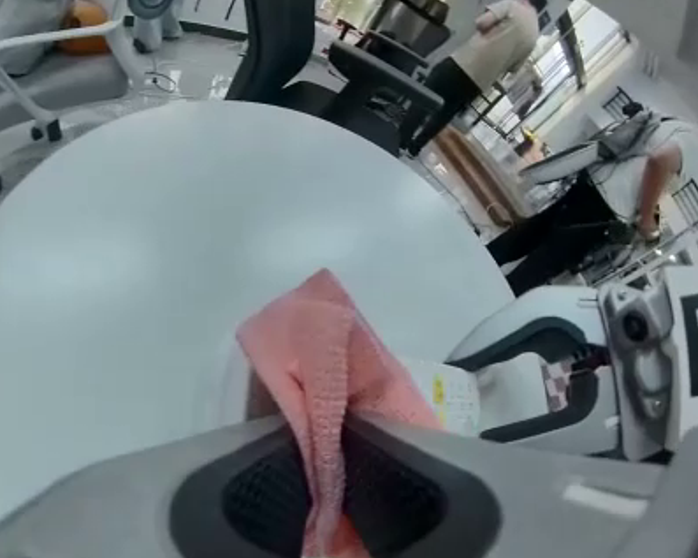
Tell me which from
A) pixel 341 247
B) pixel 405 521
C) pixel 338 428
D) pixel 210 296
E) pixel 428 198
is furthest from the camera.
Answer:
pixel 428 198

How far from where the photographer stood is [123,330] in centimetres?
8.6

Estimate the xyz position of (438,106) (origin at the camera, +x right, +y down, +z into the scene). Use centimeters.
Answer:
(18.4, -34.3, 47.4)

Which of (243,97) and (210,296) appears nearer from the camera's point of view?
(210,296)

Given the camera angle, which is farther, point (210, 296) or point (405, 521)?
point (210, 296)

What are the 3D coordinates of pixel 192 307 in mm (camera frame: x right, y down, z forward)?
(-71, 13, 108)

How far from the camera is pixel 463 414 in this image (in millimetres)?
141

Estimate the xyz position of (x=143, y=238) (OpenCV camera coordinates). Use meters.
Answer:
(-0.099, -0.020, 0.108)

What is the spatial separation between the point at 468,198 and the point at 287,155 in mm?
2699

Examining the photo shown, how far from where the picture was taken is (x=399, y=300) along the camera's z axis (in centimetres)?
19.7

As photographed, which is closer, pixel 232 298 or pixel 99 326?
pixel 99 326

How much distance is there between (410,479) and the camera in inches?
2.61

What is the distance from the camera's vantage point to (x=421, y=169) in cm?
230.1

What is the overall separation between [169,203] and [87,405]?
0.11m

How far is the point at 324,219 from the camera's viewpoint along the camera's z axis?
19.0 cm

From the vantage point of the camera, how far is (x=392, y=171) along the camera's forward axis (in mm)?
299

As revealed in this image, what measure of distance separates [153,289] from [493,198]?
293.3 cm

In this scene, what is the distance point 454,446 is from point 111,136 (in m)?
0.24

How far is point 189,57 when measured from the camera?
133.0 cm

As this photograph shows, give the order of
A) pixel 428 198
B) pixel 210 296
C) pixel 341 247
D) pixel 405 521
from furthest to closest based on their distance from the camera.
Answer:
1. pixel 428 198
2. pixel 341 247
3. pixel 210 296
4. pixel 405 521

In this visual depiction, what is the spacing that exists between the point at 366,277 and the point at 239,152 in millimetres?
130

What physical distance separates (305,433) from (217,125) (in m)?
0.21

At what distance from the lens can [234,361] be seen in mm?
107
